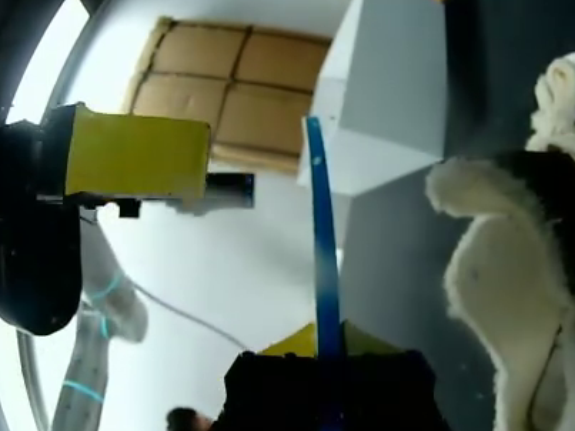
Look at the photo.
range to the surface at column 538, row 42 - 7 in
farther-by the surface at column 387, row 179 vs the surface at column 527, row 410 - 15 in
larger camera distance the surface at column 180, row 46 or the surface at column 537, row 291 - The surface at column 180, row 46
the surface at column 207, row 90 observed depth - 57 in
